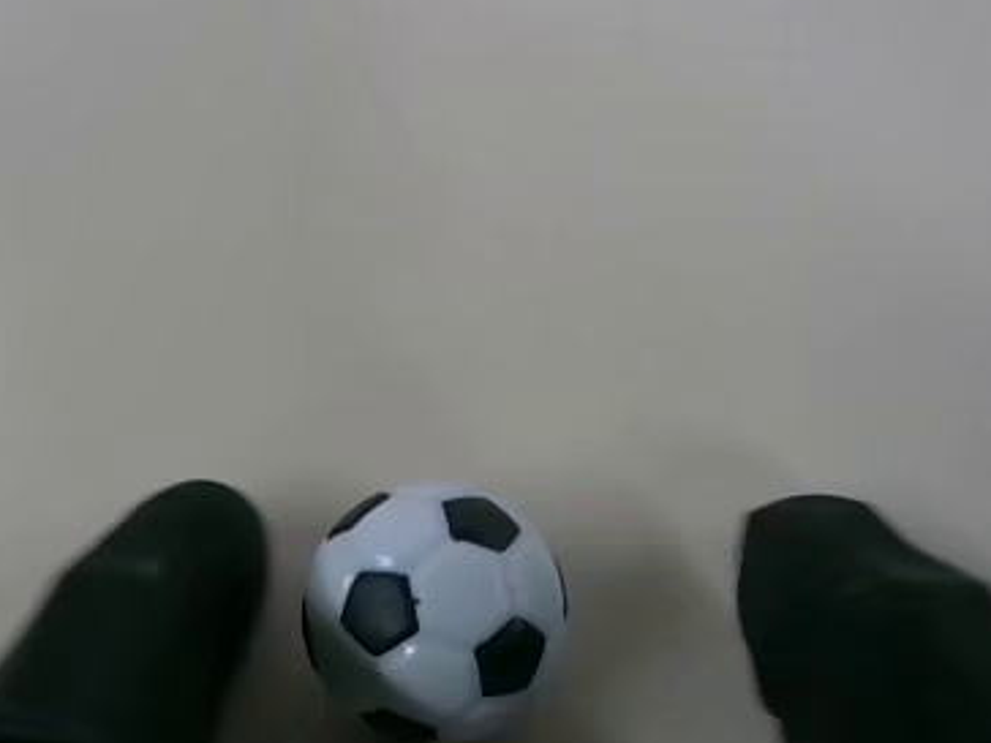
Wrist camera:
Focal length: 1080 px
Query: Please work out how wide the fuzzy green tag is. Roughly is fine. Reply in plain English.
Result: This photo doesn't show any fuzzy green tag.
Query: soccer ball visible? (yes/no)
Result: Yes.
